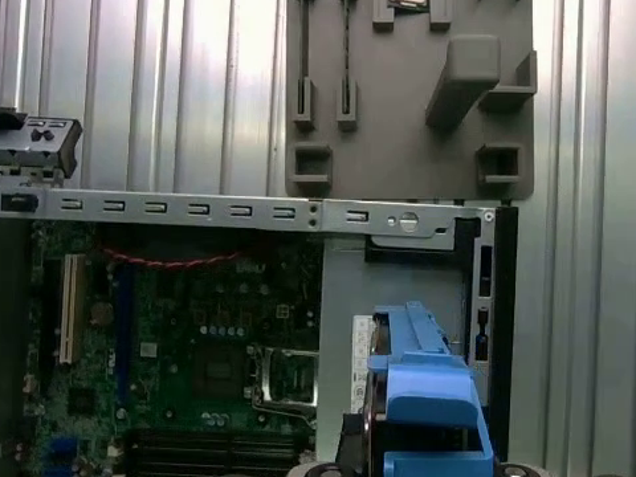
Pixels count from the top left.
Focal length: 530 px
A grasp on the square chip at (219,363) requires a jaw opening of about 4.1 cm.
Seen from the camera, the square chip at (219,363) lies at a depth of 42.1 cm.
